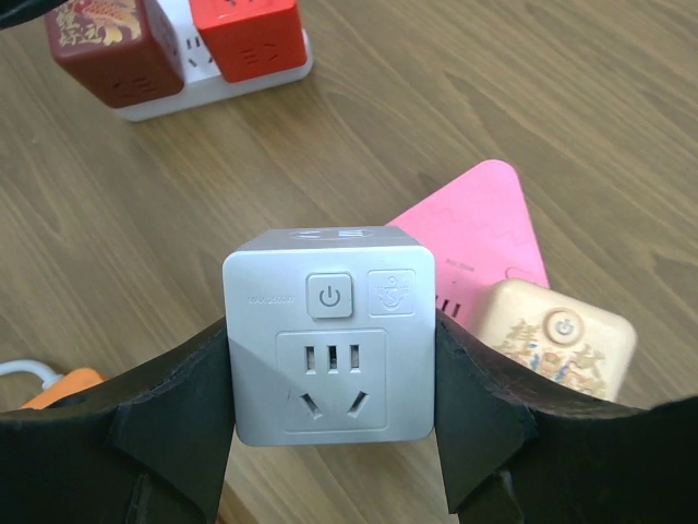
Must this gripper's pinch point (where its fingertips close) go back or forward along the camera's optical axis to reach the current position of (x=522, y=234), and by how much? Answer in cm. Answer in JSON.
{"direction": "forward", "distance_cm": 7.9}

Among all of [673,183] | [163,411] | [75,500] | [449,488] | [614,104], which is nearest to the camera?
[75,500]

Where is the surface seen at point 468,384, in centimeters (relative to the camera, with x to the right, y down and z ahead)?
(2.5, 2.6, 9.3)

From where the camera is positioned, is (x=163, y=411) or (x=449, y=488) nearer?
(x=163, y=411)

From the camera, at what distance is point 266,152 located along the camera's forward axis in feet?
1.00

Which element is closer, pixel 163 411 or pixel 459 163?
pixel 163 411

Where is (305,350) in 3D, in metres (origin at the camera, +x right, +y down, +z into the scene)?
(-0.013, 0.024, 0.120)

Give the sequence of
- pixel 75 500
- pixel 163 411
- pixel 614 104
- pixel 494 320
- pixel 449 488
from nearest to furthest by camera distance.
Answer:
1. pixel 75 500
2. pixel 163 411
3. pixel 449 488
4. pixel 494 320
5. pixel 614 104

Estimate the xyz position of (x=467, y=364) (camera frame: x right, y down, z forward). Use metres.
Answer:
(0.026, 0.022, 0.095)

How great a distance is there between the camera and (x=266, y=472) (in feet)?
0.79

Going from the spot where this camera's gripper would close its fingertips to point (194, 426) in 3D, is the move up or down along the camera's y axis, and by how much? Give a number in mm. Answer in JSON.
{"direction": "down", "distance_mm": 18}

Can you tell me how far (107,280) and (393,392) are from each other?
238mm

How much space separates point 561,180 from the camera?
28.4 cm

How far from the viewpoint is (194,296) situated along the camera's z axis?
276mm

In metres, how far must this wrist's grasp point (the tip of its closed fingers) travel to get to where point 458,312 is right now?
0.10

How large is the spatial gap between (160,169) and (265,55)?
110mm

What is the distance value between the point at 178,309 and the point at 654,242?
30.3 cm

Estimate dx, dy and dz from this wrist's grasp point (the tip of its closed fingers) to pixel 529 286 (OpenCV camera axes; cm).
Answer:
(7.6, -1.1, 2.1)

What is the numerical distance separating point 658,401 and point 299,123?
28.5 cm

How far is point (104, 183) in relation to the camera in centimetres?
30.7

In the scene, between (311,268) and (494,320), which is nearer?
(311,268)

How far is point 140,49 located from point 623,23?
341 millimetres

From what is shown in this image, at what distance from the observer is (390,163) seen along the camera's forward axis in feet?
0.97

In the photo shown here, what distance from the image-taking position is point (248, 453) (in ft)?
0.80

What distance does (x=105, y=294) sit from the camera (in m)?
0.28

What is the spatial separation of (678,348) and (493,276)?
12.4 cm

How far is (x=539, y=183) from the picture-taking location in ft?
0.93
